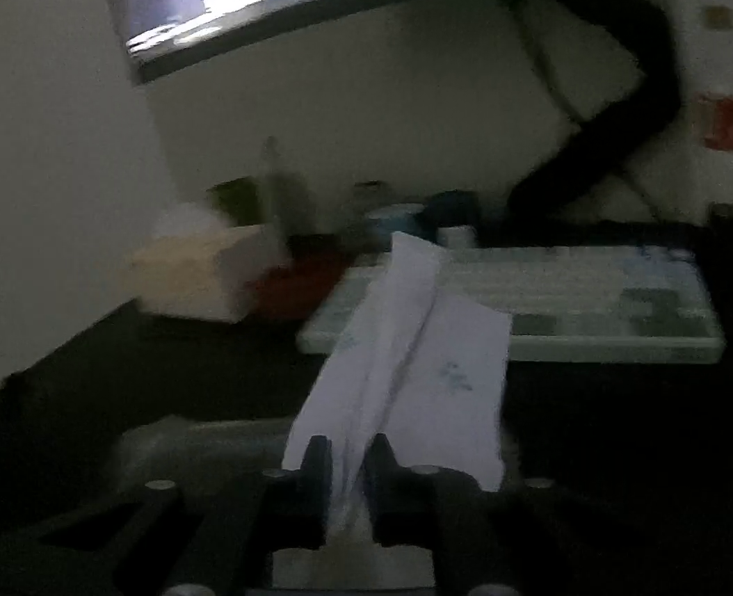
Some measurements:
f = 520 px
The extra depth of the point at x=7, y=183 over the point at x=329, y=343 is 41.0 cm.
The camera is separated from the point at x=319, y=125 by 64.4 cm.
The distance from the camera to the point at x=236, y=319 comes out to 48.3 cm.
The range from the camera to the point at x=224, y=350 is 43.4 cm.
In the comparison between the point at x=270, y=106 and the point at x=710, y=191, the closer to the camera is the point at x=710, y=191.
